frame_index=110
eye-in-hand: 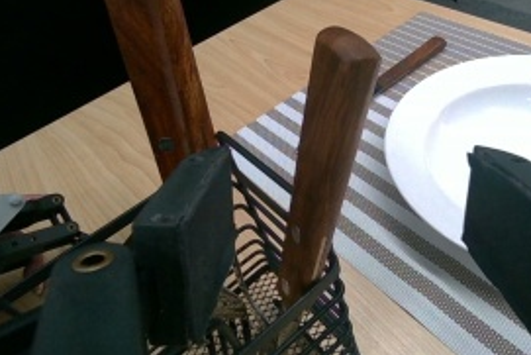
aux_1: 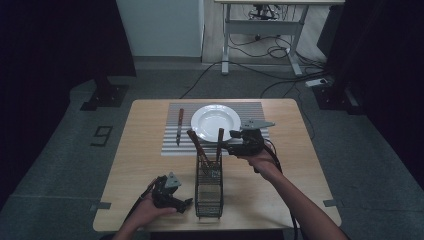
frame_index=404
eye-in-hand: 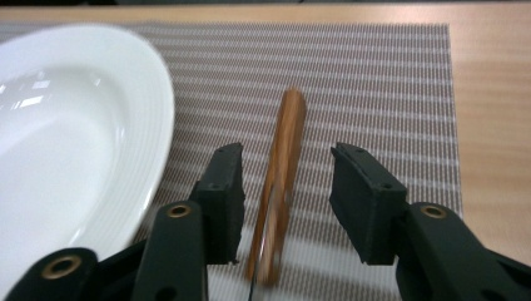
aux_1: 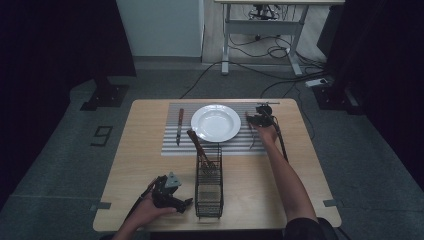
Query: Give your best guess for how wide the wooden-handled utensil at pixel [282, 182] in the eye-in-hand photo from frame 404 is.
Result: Approx. 14 millimetres
